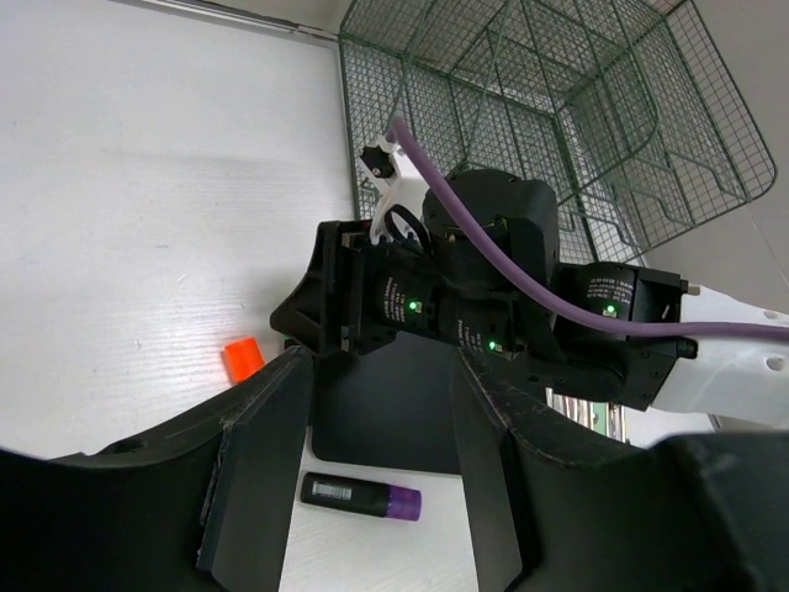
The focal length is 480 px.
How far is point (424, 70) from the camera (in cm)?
66.8
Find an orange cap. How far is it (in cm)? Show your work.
Position in the image: (242, 354)
Edge pixels: (227, 364), (260, 354)
Size in the image = sqrt((260 - 227)^2 + (364 - 354)^2) = 34 px
Real size: about 2.6 cm
Depth = focal length * real size / size in the image = 480 * 2.6 / 34 = 36.7 cm
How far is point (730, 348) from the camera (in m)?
0.250
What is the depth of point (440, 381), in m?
0.483
